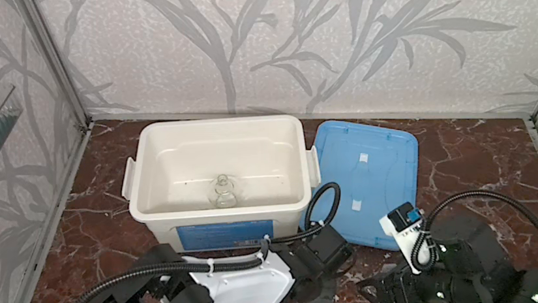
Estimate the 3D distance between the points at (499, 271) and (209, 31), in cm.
79.8
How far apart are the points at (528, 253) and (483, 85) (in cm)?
44.3
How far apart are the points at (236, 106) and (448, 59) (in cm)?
54.5
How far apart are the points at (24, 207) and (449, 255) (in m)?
0.882
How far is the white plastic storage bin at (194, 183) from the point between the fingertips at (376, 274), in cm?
50.9
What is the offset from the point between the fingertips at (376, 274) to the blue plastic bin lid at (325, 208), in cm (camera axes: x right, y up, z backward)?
-6.0, 7.3, -29.5
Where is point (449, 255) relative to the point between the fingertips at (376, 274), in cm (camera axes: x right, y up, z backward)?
5.6, 6.6, 17.9
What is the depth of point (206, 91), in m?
1.221
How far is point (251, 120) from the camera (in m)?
0.985
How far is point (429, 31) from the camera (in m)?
1.099
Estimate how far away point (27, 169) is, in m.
1.040
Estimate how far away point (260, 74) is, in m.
1.182
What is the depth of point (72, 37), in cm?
109.0
